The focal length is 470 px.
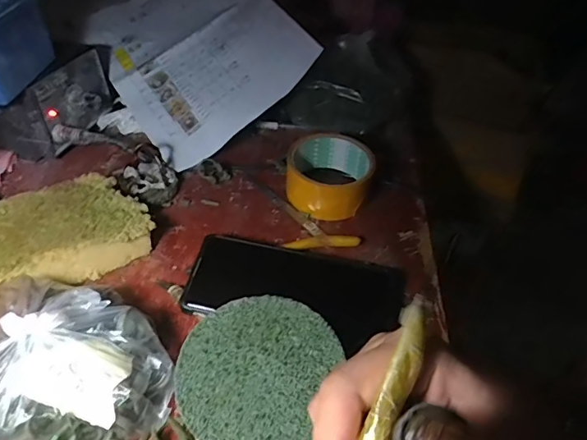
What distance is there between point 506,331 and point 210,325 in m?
1.057

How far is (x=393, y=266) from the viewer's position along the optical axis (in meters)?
0.427

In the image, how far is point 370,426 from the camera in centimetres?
18.3

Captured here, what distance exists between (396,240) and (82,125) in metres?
0.368

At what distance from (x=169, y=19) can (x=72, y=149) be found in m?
0.218

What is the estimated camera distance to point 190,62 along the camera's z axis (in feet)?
1.846

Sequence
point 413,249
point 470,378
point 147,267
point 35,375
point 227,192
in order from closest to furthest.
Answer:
1. point 470,378
2. point 35,375
3. point 147,267
4. point 413,249
5. point 227,192

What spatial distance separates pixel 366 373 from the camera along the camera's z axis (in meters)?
0.197

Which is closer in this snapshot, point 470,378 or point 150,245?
point 470,378

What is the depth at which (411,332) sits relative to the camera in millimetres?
196

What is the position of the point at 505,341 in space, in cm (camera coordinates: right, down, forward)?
(54.3, 31.2, 120.1)

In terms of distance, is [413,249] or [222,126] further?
[222,126]

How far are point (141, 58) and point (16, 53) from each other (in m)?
0.185

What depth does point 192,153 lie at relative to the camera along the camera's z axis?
51.2cm

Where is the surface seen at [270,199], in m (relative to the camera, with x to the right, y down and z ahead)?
(-0.024, -0.022, 0.489)

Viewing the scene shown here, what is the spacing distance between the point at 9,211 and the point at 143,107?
8.47 inches

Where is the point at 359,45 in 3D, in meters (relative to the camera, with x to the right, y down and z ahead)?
(0.082, -0.216, 0.579)

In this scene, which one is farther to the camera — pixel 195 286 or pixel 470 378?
pixel 195 286

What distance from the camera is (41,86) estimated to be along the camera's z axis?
463 mm

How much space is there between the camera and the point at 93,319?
299 mm

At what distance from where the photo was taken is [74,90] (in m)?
0.504

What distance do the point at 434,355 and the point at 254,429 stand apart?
0.426ft

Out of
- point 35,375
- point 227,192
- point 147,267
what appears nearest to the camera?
point 35,375
